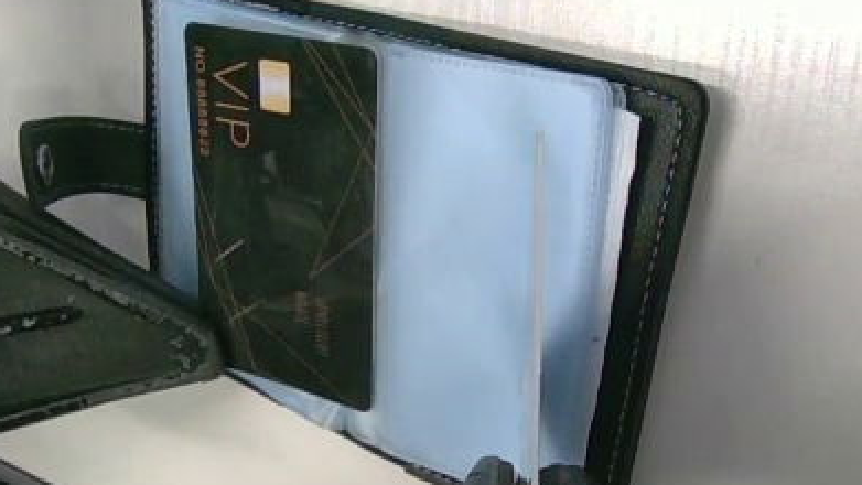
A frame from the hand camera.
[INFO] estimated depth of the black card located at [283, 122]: 197 millimeters
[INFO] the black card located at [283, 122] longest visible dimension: 82 millimeters
